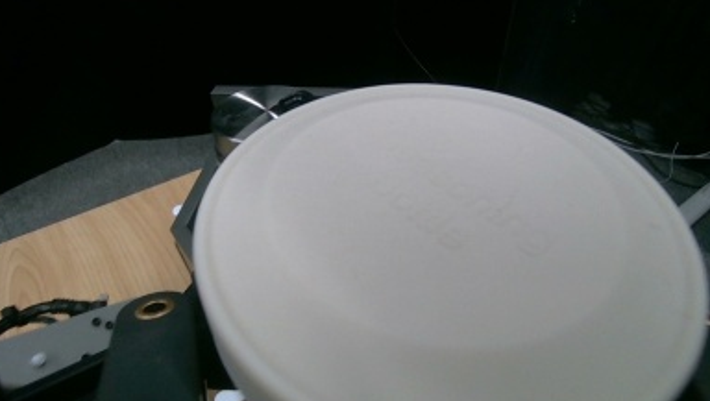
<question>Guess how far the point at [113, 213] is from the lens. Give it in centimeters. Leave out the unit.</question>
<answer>44.2</answer>
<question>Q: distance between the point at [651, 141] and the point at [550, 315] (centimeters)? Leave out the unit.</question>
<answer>221.3</answer>
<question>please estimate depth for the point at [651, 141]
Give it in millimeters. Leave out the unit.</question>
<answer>1804</answer>
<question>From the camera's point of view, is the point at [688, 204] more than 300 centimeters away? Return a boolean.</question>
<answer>false</answer>
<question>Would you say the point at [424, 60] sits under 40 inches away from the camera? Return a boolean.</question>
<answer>false</answer>
